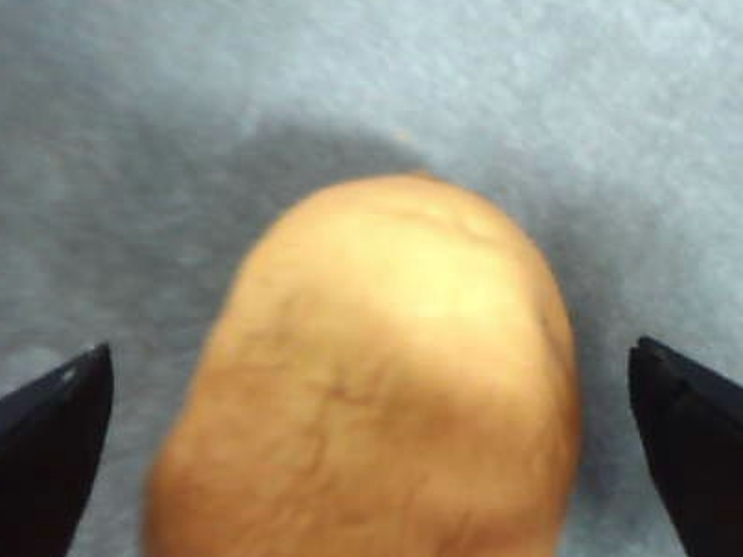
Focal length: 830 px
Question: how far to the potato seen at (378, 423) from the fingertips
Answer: The fingertips are 2.1cm from the potato seen at (378, 423).

